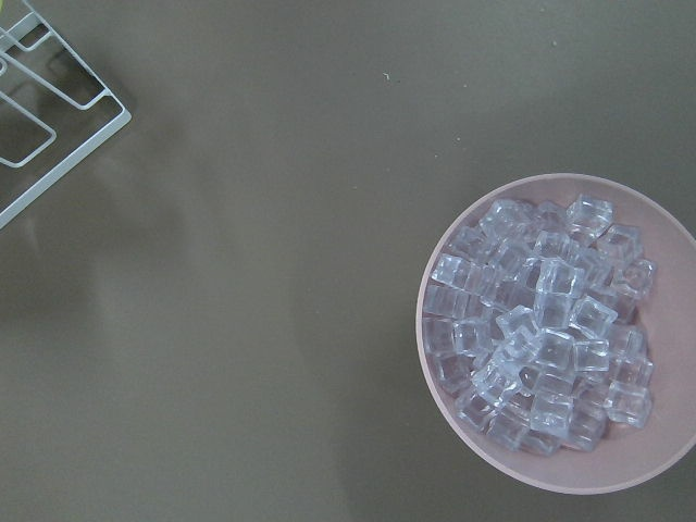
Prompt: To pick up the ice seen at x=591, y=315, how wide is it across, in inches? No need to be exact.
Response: That'd be about 1 inch.

